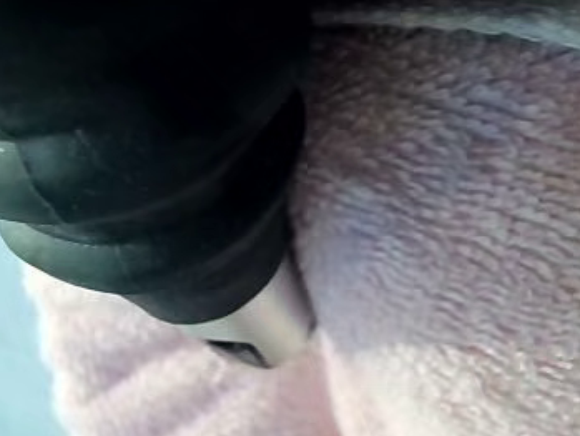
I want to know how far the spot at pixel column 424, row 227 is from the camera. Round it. 6 centimetres
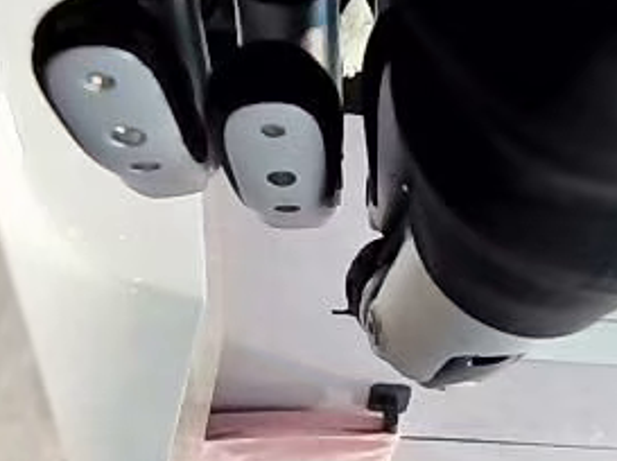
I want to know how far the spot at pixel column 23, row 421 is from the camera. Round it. 25 centimetres
